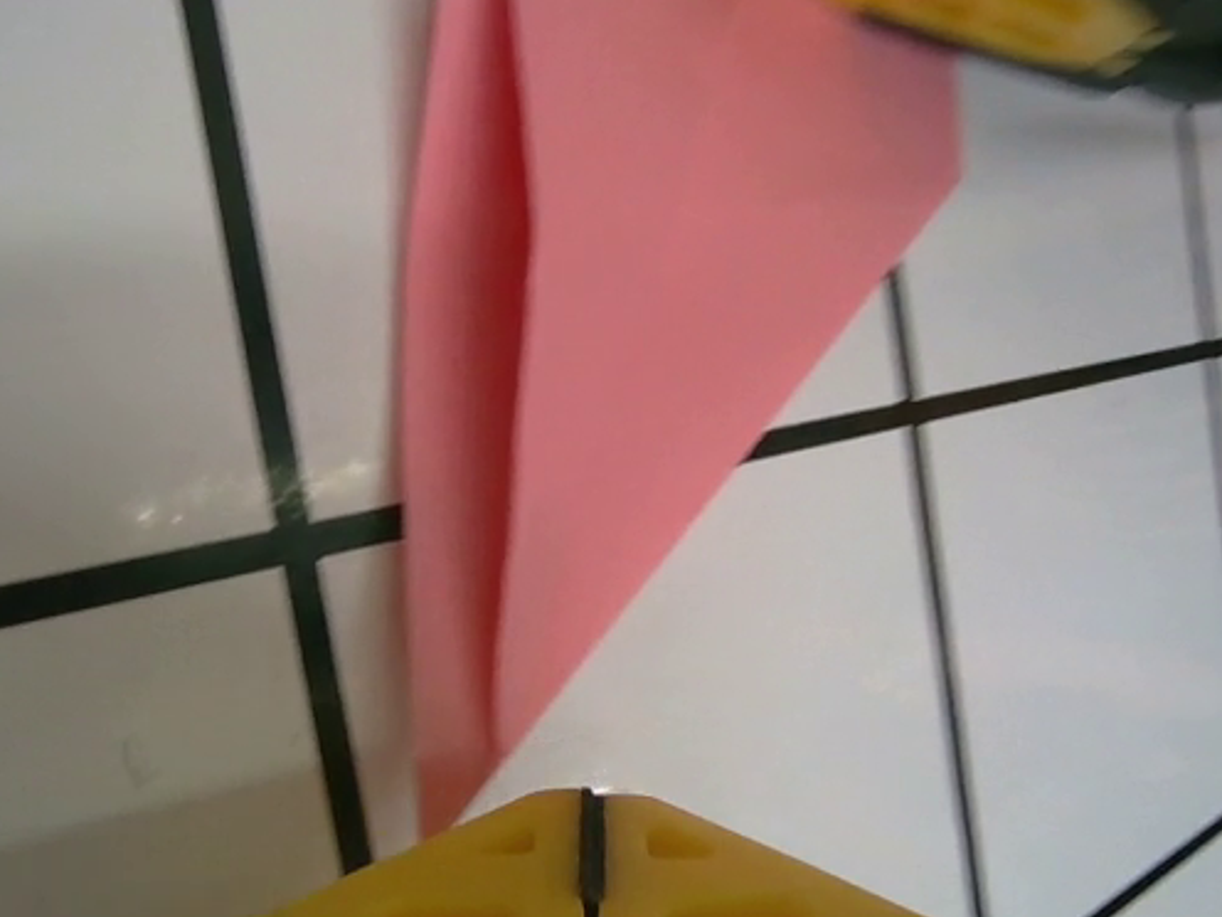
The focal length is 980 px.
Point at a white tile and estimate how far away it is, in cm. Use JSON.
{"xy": [1080, 518], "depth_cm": 18.1}
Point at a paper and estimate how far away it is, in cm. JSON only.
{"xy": [678, 161], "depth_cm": 13.1}
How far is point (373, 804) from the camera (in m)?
0.107
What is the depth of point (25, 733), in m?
0.089
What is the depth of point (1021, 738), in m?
0.169
